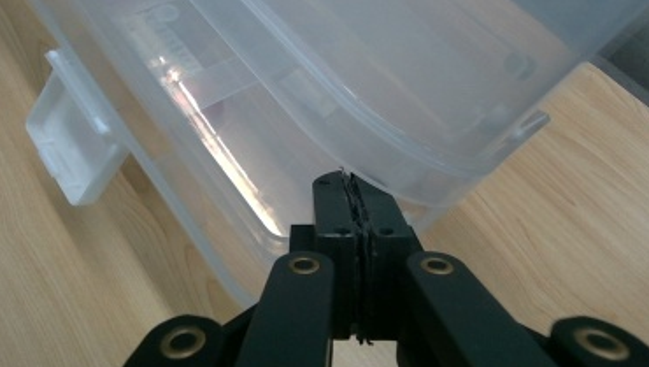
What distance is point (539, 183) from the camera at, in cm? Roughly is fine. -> 34 centimeters
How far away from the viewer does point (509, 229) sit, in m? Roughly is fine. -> 0.31 meters
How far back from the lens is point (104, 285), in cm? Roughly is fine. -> 24 centimeters
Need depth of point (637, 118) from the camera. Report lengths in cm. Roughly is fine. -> 40 centimeters
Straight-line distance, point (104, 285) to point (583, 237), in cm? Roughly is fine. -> 37 centimeters
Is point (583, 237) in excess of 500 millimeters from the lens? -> no
